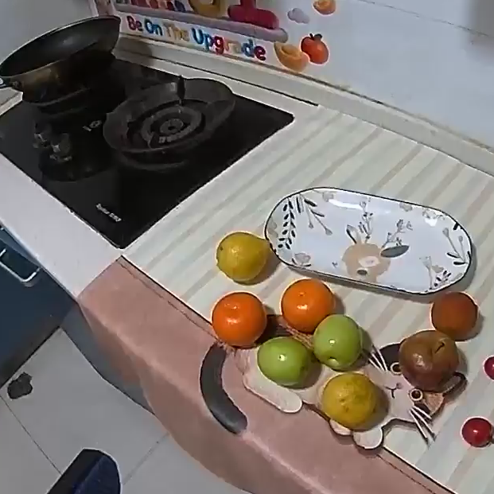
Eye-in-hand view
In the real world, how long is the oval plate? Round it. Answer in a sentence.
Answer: The maximum extent of the oval plate is roughly 0.28 metres.
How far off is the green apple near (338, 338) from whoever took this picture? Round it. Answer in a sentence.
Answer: Measured from the camera, the green apple near (338, 338) is 0.53 metres away.
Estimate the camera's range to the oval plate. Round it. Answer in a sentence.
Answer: The oval plate lies at roughly 0.67 metres from the camera.
